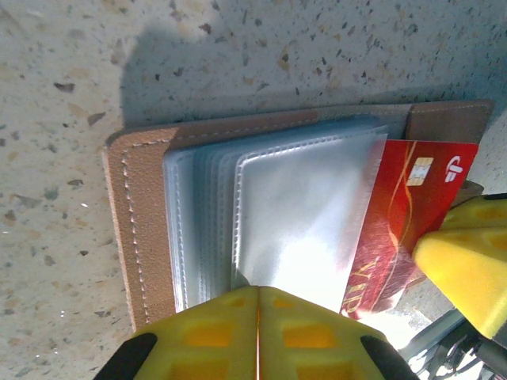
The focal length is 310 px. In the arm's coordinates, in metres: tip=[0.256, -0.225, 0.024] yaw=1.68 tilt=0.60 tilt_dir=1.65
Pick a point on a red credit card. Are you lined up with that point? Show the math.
Red credit card: pixel (421, 176)
Where the gripper would land if it went straight down: (232, 273)
Error right in the picture ≈ 0.067 m
Error up in the picture ≈ 0.026 m
Picture right, in the arm's axes = (cos(yaw), sin(yaw)) = (cos(1.68), sin(1.68)) = (-0.109, 0.994)
Picture up, in the arm's axes = (-sin(yaw), cos(yaw)) = (-0.994, -0.109)
Move = error right × picture right + error up × picture up = 0.067 × (-0.109, 0.994) + 0.026 × (-0.994, -0.109) = (-0.033, 0.064) m
New position = tip + move = (0.256, -0.225) + (-0.033, 0.064) = (0.223, -0.161) m
Distance to move = √((-0.033)² + 0.064²) = 0.072 m
Lined up (within 0.02 m)? 0.072 ≥ 0.02, so no
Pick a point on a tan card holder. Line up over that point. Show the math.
Tan card holder: pixel (135, 152)
Where the gripper would land if it went straight down: (232, 273)
Error right in the picture ≈ -0.025 m
Error up in the picture ≈ 0.051 m
Picture right, in the arm's axes = (cos(yaw), sin(yaw)) = (cos(1.68), sin(1.68)) = (-0.109, 0.994)
Picture up, in the arm's axes = (-sin(yaw), cos(yaw)) = (-0.994, -0.109)
Move = error right × picture right + error up × picture up = -0.025 × (-0.109, 0.994) + 0.051 × (-0.994, -0.109) = (-0.048, -0.030) m
New position = tip + move = (0.256, -0.225) + (-0.048, -0.030) = (0.208, -0.255) m
Distance to move = √((-0.048)² + (-0.030)²) = 0.057 m
Already lined up (within 0.02 m)? 0.057 ≥ 0.02, so no
